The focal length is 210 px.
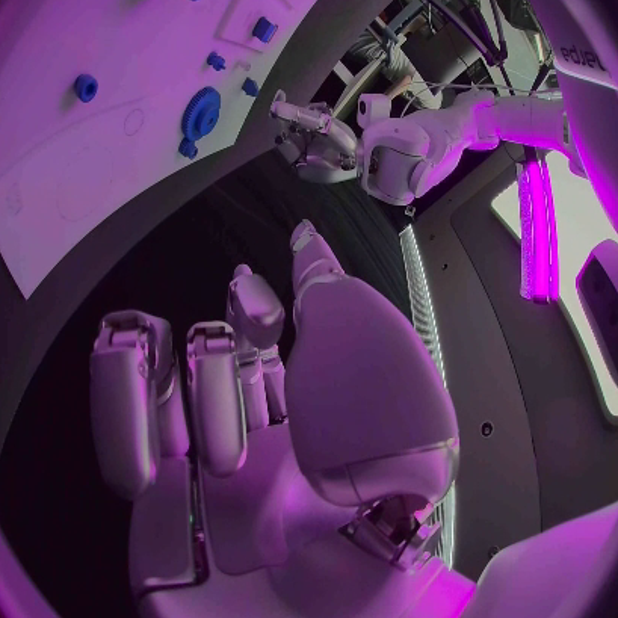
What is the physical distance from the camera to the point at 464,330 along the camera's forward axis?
56.83 inches

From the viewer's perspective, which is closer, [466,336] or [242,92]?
[242,92]

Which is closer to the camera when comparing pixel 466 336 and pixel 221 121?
pixel 221 121

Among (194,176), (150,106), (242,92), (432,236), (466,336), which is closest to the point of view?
(150,106)

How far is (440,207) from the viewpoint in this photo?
7.871ft

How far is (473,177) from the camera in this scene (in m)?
2.082

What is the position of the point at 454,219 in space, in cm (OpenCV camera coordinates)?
(184.4, -88.9, 210.6)

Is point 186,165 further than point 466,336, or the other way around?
point 466,336

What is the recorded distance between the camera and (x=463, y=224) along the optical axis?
1.943m

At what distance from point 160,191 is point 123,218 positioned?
0.242 ft

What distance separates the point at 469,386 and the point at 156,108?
1.835m

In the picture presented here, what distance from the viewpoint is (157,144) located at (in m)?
0.160

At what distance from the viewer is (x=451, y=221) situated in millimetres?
2133

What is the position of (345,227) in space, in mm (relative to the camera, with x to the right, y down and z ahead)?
(307, -548, 1639)

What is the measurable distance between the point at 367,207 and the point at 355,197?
269 millimetres

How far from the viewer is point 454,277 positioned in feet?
5.798

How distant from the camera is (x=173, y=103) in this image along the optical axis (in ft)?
0.455

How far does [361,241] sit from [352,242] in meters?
0.211

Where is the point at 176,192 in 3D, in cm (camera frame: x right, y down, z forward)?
(-22.7, -15.9, 28.0)

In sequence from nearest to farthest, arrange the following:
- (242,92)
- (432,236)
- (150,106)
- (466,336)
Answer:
(150,106) → (242,92) → (466,336) → (432,236)

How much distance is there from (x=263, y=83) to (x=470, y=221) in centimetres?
258.6

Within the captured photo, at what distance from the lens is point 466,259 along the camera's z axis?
68.23 inches

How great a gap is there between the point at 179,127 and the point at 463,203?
3.034m
